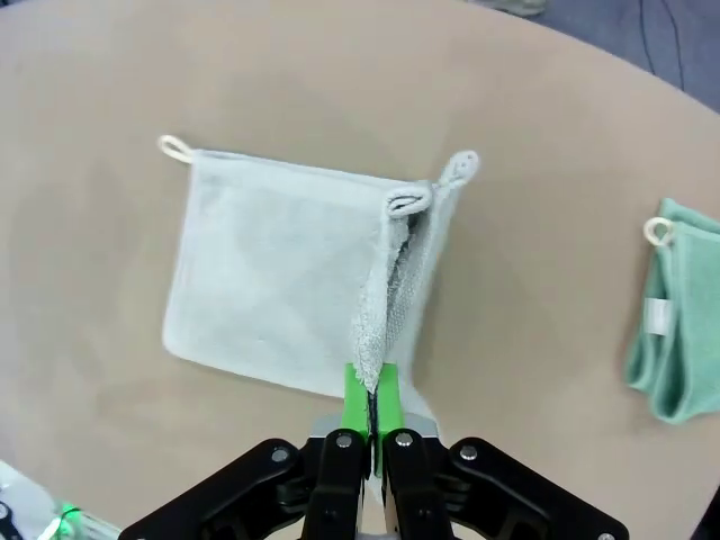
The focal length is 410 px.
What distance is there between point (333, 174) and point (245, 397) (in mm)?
195

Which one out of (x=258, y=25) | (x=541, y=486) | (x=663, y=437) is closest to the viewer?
(x=541, y=486)

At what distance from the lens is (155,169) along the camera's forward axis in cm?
30.8

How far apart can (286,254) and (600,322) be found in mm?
269

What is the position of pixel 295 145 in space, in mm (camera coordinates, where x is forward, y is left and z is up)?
(303, 51, 102)

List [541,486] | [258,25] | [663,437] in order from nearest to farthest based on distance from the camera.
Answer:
[541,486] → [258,25] → [663,437]

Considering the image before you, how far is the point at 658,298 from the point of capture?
0.963 ft

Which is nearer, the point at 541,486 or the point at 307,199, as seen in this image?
the point at 541,486

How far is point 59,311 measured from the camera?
1.063ft

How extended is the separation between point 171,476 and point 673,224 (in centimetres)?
51.9

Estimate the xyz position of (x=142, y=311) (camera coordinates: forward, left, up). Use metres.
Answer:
(0.320, 0.190, -0.030)

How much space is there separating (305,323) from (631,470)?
0.36m

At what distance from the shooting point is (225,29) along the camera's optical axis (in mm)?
295

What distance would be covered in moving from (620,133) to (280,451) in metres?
0.36

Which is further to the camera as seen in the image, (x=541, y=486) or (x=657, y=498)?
(x=657, y=498)

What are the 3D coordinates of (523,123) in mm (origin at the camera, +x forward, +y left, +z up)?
(297, -131, 124)

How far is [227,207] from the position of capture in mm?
309

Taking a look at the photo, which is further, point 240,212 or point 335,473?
point 240,212

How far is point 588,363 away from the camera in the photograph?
31.4cm

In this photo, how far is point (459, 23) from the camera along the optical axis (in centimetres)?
29.0

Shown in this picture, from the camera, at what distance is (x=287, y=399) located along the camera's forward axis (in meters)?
0.32

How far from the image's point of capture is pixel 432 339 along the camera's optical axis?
0.32m

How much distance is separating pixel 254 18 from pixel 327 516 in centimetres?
35.7
